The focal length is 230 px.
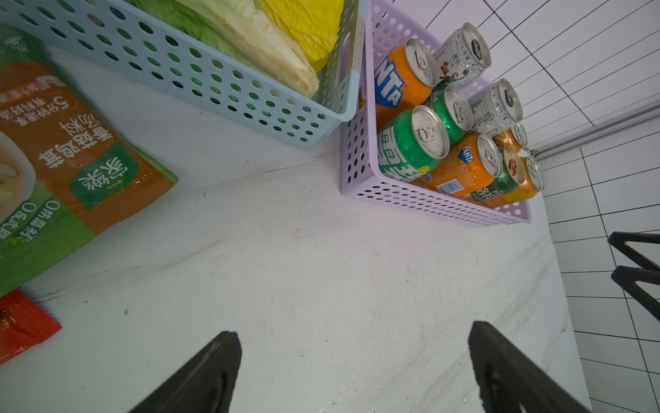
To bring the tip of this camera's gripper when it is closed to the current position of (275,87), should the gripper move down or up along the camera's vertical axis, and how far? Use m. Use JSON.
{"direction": "up", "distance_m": 0.142}

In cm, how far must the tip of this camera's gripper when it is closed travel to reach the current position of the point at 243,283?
15.0

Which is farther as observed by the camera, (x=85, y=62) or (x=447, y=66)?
(x=447, y=66)

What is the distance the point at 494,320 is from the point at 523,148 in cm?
28.0

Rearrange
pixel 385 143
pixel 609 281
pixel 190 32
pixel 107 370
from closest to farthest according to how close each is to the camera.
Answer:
pixel 107 370
pixel 190 32
pixel 385 143
pixel 609 281

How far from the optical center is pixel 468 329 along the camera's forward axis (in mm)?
371

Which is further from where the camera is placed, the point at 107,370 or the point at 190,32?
the point at 190,32

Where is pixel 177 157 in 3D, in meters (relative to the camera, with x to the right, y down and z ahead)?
(-0.148, -0.042, 0.209)

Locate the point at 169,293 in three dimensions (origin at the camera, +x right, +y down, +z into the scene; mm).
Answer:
(-137, 64, 184)

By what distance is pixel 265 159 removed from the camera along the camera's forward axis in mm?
253

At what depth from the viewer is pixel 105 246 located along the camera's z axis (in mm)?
170

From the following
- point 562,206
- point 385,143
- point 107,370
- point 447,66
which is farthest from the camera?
point 562,206

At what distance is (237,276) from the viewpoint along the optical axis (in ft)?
0.696

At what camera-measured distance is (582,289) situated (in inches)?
23.33

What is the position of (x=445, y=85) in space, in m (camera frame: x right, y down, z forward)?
(0.138, -0.152, 0.310)

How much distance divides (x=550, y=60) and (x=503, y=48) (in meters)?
0.121

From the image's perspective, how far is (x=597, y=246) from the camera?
58.2 centimetres

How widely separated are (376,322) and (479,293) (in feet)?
0.770

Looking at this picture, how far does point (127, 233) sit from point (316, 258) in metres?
0.164

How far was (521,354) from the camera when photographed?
0.074 meters

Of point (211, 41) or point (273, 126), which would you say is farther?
point (273, 126)

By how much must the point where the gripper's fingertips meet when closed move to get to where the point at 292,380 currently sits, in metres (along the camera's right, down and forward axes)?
(-0.047, 0.102, 0.122)

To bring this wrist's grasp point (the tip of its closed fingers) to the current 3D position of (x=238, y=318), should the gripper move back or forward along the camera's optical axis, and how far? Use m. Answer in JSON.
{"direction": "forward", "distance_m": 0.110}

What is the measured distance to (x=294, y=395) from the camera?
0.215m

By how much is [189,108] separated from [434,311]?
1.254 feet

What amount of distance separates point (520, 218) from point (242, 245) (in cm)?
43.2

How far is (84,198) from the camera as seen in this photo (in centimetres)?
15.9
